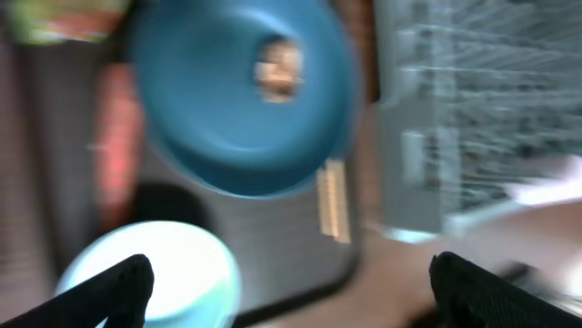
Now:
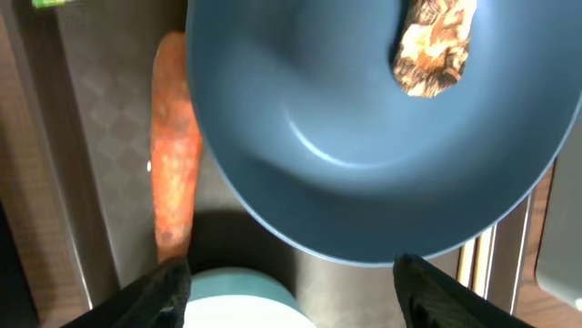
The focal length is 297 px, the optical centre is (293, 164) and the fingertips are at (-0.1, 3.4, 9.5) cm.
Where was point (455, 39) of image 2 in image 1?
[289, 71]
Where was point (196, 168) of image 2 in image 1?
[138, 146]
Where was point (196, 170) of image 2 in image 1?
[138, 148]
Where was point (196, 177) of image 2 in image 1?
[138, 153]
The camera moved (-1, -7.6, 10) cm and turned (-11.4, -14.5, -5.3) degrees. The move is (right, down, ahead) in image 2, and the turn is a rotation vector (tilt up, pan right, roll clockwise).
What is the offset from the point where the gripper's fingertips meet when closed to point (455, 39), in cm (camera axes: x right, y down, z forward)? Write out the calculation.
Match in image 1: (289, 71)
Lens distortion: small
With the camera's turn undone = (289, 71) rotated by (11.4, 14.5, 5.3) degrees = (382, 0)
Disparity in x = 382 - 455 = -73 px
Pixels from centre = 382 - 293 = 89 px
Depth = (focal length × move right - pixels from centre × move ahead) / disparity = (297 × (-1) - 89 × 10) / (-73) = (-297 - 890) / (-73) = -1187 / (-73) = 16.3 cm
Right of the camera = (x - centre x) × depth / focal length = (455 - 293) × 16.3 / 297 = 8.9 cm
Down from the camera = (y - centre y) × depth / focal length = (39 - 164) × 16.3 / 297 = -6.9 cm
From the fingertips = (right, down, depth) - fingertips = (8.9, -6.9, 16.3) - (-0.1, 3.4, 9.5) = (9.0, -10.3, 6.8) cm
Is that point where the fingertips would close? no
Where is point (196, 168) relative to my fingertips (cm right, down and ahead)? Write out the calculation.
Match in image 1: (138, 146)
Lens distortion: small
With the camera's turn undone = (138, 146) rotated by (11.4, 14.5, 5.3) degrees = (225, 79)
Disparity in y = 79 - 168 = -89 px
Pixels from centre = 79 - 164 = -85 px
Depth = (focal length × move down - pixels from centre × move ahead) / disparity = (297 × (-7.6) - (-85) × 10) / (-89) = (-2257.2 - (-850)) / (-89) = -1407.2 / (-89) = 15.8 cm
Right of the camera = (x - centre x) × depth / focal length = (196 - 293) × 15.8 / 297 = -5.2 cm
Down from the camera = (y - centre y) × depth / focal length = (168 - 164) × 15.8 / 297 = 0.2 cm
From the fingertips = (right, down, depth) - fingertips = (-5.2, 0.2, 15.8) - (-0.1, 3.4, 9.5) = (-5.1, -3.2, 6.3) cm
Is that point where the fingertips would close? no
